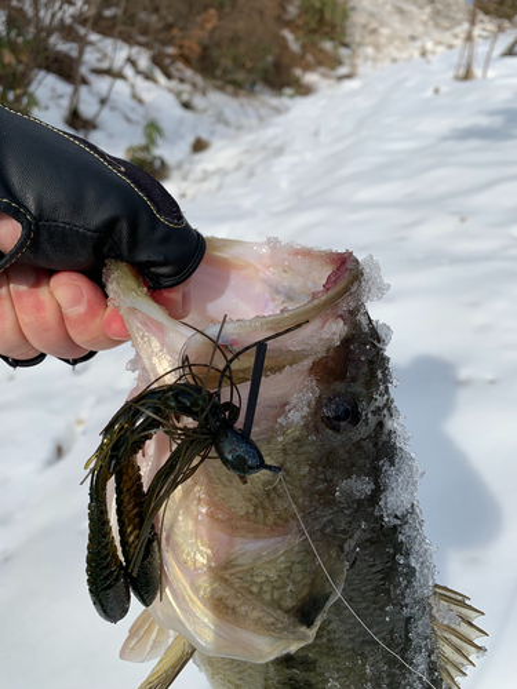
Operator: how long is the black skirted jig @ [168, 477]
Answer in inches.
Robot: 4.7
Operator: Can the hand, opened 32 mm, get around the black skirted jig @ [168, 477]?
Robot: No.
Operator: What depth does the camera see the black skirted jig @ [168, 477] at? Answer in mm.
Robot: 253
